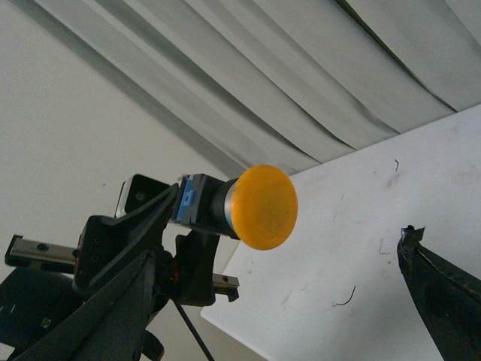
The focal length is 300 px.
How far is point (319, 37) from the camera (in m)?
0.49
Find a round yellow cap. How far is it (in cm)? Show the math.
Position in the image: (263, 198)
Edge pixels: (263, 165), (263, 249)
Size in the image = 249 − 165 = 84 px
Actual size ≈ 3.6 cm
Depth = focal length × actual size ÷ size in the image = 300 × 3.6 ÷ 84 = 12.9 cm
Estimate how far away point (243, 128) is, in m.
0.83
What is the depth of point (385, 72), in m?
0.49
